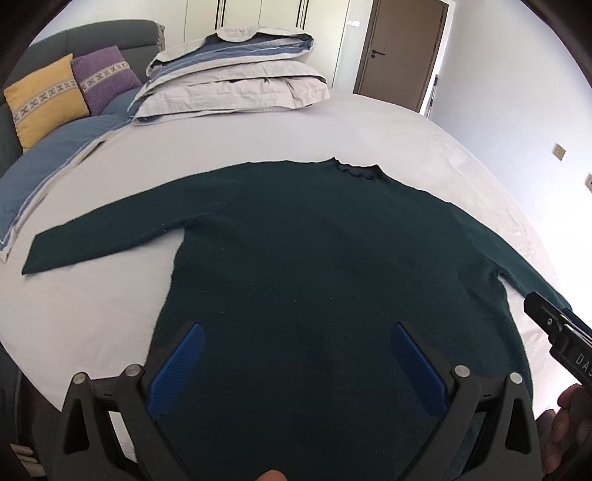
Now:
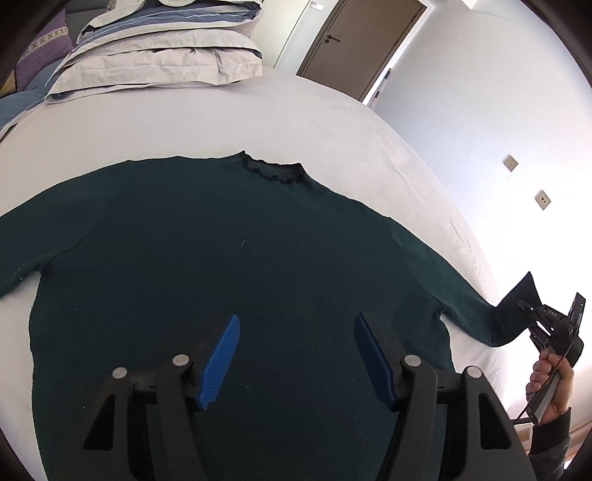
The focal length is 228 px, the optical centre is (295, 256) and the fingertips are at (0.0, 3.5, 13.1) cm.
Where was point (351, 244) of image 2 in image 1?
[422, 219]
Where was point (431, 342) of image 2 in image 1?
[491, 293]
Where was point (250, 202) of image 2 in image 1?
[347, 191]
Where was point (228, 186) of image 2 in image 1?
[330, 180]
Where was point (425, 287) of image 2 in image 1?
[483, 253]
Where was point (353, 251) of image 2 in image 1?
[424, 224]
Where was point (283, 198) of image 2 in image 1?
[368, 189]
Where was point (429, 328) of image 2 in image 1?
[488, 284]
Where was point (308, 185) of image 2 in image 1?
[386, 181]
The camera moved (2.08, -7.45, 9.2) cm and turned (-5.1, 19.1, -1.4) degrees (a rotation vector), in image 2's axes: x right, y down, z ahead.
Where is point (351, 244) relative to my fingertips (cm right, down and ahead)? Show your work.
Match in image 1: (422, 219)
Lens distortion: too large to triangulate
Estimated depth ≈ 28.1 cm
Right of the camera ≈ 7.0 cm
Down from the camera ≈ -1.6 cm
From the fingertips = (right, down, depth) - fingertips = (7.0, -1.6, 28.1) - (0.0, 3.5, 13.1) = (7.0, -5.1, 15.0) cm
Between the fingers? no
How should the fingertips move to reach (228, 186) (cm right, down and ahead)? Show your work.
Match in image 1: (330, 180)
Lens distortion: small
Without the rotation = (330, 180) rotated by (5.1, -19.1, 1.4) degrees = (255, 156)
Parallax in y = 156 - 186 = -30 px
Pixels from centre = 156 - 256 = -100 px
Depth = (focal length · move down - pixels from centre · move ahead) / parallax = (228 · (-7.45) - (-100) · 9.2) / (-30) = (-1698.6 - (-920)) / (-30) = -778.6 / (-30) = 26.0 cm
Right of the camera ≈ -8.1 cm
Down from the camera ≈ -8.5 cm
From the fingertips = (right, down, depth) - fingertips = (-8.1, -8.5, 26.0) - (0.0, 3.5, 13.1) = (-8.1, -12.0, 12.9) cm
Between the fingers? no
